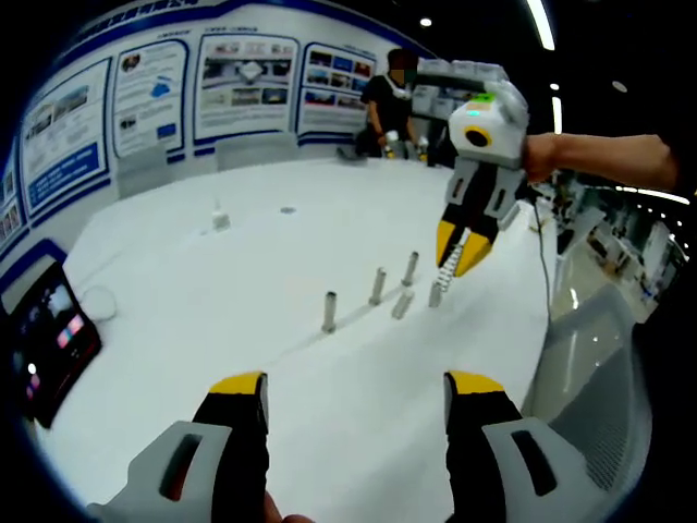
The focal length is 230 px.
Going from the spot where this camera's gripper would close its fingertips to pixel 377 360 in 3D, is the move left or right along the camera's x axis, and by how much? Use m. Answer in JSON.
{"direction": "right", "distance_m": 0.025}

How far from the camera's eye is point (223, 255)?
0.364 metres

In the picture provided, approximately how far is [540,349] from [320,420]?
0.344 m

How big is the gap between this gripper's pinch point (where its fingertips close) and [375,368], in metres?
0.133

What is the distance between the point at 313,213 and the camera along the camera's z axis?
0.542 metres

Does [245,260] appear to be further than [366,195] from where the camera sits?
No

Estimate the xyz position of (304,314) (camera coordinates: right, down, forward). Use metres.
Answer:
(-0.061, 0.060, 0.288)

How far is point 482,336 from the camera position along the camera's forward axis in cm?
28.5

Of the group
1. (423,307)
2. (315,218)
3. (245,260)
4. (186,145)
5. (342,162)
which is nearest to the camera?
(423,307)

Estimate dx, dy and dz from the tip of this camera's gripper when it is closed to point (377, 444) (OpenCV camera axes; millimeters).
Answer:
(20, 104, 50)

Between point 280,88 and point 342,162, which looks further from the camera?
point 280,88

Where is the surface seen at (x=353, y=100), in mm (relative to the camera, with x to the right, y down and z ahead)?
(15, -1891, 2142)

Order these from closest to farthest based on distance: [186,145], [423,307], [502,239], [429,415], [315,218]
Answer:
1. [429,415]
2. [423,307]
3. [315,218]
4. [502,239]
5. [186,145]

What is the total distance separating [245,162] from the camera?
920 millimetres

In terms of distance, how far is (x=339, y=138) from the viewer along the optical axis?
2363 millimetres

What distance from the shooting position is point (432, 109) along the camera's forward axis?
7.039ft

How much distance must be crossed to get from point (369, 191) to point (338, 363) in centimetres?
62.7

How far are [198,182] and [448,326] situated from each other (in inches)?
36.57

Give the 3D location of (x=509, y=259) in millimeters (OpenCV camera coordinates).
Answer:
(399, -18, 490)

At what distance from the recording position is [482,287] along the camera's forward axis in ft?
1.258

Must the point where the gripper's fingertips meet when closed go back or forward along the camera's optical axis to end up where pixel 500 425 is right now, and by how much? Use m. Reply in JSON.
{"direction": "back", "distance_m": 0.065}

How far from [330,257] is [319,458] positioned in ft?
1.012

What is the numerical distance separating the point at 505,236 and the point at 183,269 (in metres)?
0.837

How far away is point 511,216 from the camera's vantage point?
0.180 metres

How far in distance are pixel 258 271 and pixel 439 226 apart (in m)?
0.268

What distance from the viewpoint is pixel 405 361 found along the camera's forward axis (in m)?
0.247
